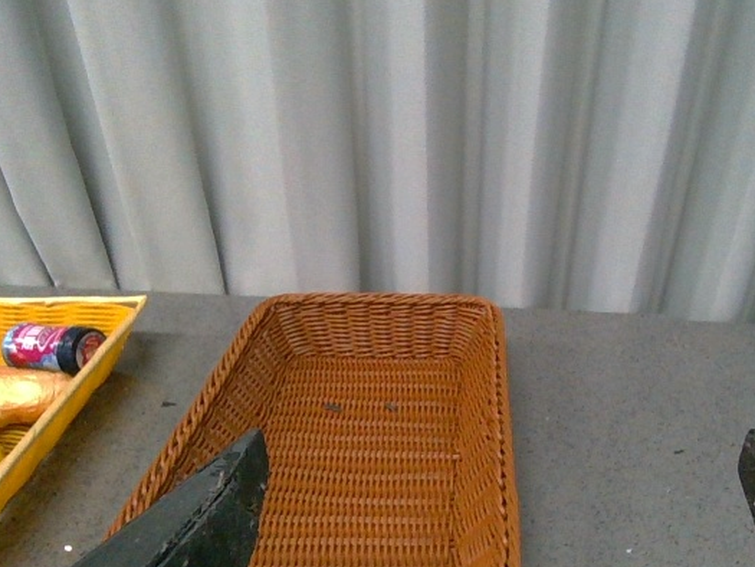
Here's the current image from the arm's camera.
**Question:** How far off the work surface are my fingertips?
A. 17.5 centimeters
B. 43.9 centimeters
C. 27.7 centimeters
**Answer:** C.

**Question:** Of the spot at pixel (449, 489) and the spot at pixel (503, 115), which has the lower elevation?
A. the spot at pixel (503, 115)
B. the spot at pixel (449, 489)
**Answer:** B.

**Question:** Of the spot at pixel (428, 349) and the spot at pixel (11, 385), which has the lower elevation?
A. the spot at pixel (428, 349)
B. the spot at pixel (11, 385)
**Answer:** A.

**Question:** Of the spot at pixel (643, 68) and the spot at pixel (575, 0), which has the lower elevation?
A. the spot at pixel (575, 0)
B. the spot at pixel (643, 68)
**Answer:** B.

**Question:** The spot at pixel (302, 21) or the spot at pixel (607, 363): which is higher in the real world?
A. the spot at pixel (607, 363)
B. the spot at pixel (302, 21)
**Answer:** B.

